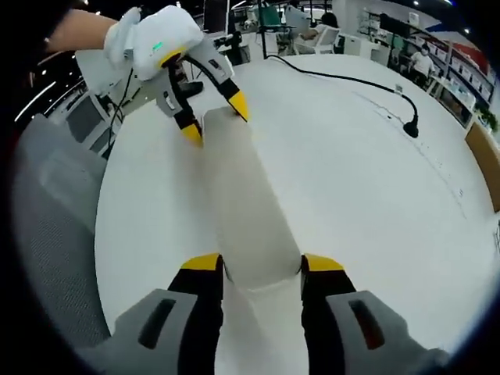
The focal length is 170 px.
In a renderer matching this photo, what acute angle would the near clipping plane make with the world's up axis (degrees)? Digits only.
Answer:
56
